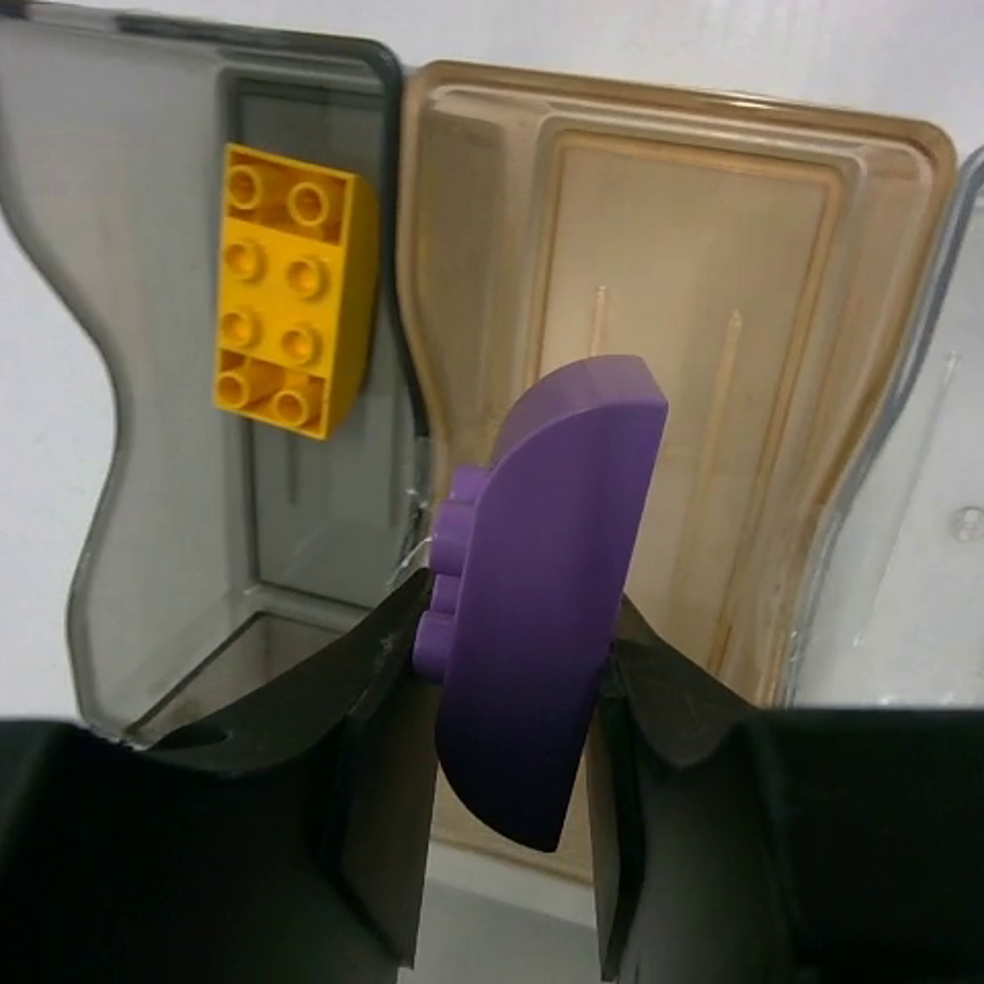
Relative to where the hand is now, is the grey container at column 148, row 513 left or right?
Easy: left.

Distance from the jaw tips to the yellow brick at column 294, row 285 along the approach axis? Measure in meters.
Roughly 0.072 meters ahead of the tips.

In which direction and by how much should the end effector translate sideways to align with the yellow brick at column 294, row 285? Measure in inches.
2.0 inches left, roughly.

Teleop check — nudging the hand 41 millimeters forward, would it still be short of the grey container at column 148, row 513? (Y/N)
Y

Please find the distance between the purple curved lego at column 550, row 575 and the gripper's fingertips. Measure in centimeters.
5.6 centimeters in a straight line.

